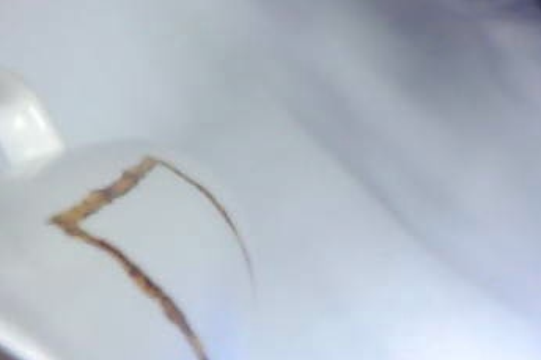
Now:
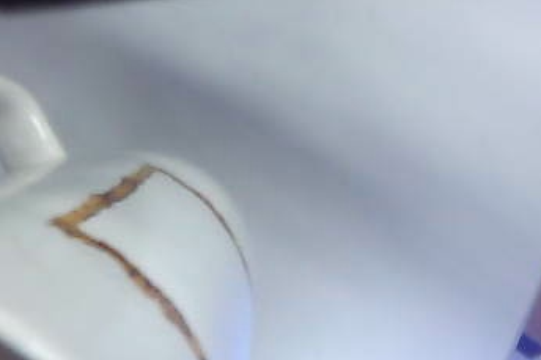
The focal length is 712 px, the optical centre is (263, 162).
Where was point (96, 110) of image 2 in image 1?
[449, 4]
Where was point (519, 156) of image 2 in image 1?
out of view
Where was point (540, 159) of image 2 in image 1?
out of view
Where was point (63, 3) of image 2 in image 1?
out of view
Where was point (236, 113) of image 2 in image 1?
out of view
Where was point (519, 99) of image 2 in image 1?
out of view
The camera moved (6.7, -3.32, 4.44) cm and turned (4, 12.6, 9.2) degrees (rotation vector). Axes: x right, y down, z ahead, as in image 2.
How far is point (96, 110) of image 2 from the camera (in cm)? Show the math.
Same point in image 1: (449, 4)
Lens distortion: small
Corrected for the turn = (449, 4) rotated by (-4, -12.6, -9.2) degrees = (265, 45)
Disparity in x = 265 - 96 = 169 px
Pixels from centre = 265 - 263 = 2 px
Depth = (focal length * move right - pixels from centre * move ahead) / disparity = (712 * 6.7 - 2 * 4.44) / 169 = (4770.4 - 8.88) / 169 = 4761.52 / 169 = 28.2 cm
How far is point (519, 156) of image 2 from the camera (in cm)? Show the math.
Same point in image 1: out of view, so can't triangulate
Depth: about 30.6 cm
